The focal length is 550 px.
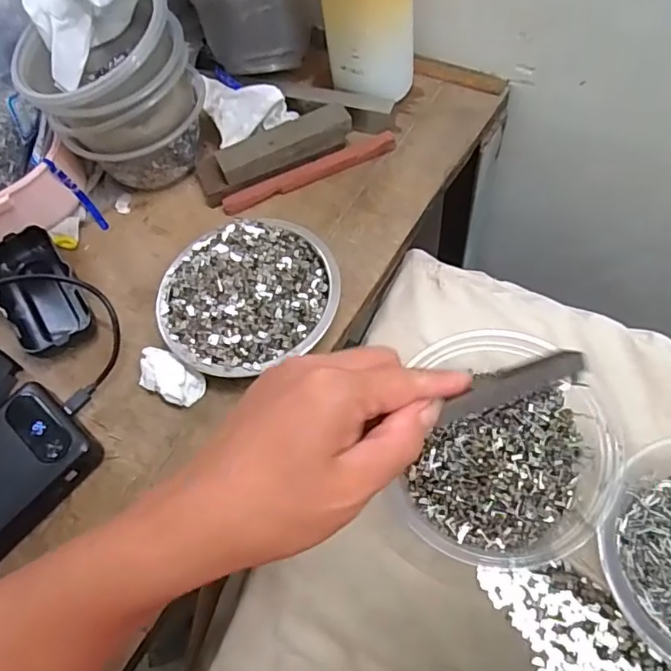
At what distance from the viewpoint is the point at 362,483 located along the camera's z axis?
20.7 cm

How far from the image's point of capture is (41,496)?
328 millimetres

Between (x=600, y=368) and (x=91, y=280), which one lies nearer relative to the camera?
(x=600, y=368)

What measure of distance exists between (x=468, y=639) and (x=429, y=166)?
331 millimetres

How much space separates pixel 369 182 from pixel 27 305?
0.278m

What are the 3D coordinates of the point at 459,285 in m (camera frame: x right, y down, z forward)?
(0.097, -0.039, 0.431)

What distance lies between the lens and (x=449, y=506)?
318mm

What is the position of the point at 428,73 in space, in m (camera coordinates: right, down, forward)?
(0.084, -0.236, 0.496)

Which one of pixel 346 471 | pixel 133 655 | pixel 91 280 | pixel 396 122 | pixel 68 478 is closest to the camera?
pixel 346 471

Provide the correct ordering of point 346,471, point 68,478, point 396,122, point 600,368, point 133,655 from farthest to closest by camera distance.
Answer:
1. point 396,122
2. point 600,368
3. point 68,478
4. point 133,655
5. point 346,471

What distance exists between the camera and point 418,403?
0.230 m

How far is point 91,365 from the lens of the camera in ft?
1.291

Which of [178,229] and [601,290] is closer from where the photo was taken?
[178,229]

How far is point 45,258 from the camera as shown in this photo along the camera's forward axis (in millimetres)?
429

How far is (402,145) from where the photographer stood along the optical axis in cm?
45.6

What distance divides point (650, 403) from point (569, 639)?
6.33 inches

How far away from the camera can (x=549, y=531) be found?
1.046ft

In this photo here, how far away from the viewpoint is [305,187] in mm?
448

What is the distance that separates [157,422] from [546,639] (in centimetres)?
26.4

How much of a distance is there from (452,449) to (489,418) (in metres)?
0.030

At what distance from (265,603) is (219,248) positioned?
0.232 m

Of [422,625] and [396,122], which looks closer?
[422,625]

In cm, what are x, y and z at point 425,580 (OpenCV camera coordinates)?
(5.3, 14.3, 32.2)
